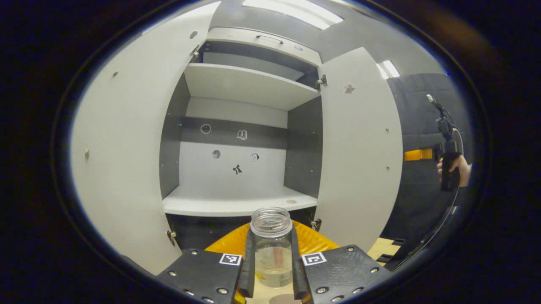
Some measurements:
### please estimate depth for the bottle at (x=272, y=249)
8.2 centimeters

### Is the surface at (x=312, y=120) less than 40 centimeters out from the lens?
no

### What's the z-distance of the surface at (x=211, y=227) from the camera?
49.5 centimeters

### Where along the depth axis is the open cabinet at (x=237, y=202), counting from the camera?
40.5 centimeters

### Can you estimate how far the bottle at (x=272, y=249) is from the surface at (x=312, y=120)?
53.8 centimeters

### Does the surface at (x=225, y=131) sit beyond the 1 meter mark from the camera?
no

